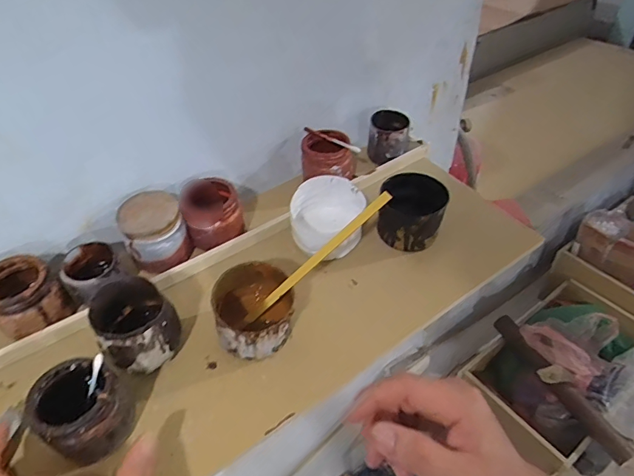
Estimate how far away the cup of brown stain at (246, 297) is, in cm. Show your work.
Edges: (252, 261), (252, 360)
Physical span: about 8.2 cm
Apparent span = 360 - 261 = 99 px
Focal length: about 440 px
Distance = focal length * physical span / apparent span = 440 * 8.2 / 99 = 36.4 cm
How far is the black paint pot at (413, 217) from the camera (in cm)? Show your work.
Edges: (413, 172), (413, 252)
Physical span: about 8.1 cm
Apparent span = 252 - 172 = 80 px
Distance = focal length * physical span / apparent span = 440 * 8.1 / 80 = 44.5 cm
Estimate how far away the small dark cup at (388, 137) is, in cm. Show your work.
Edges: (380, 109), (380, 164)
Physical span: about 6.6 cm
Apparent span = 164 - 109 = 55 px
Distance = focal length * physical span / apparent span = 440 * 6.6 / 55 = 52.8 cm
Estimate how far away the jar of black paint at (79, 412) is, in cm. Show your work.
Edges: (43, 373), (121, 444)
Physical span: about 7.4 cm
Apparent span = sqrt((121 - 43)^2 + (444 - 373)^2) = 105 px
Distance = focal length * physical span / apparent span = 440 * 7.4 / 105 = 31.0 cm
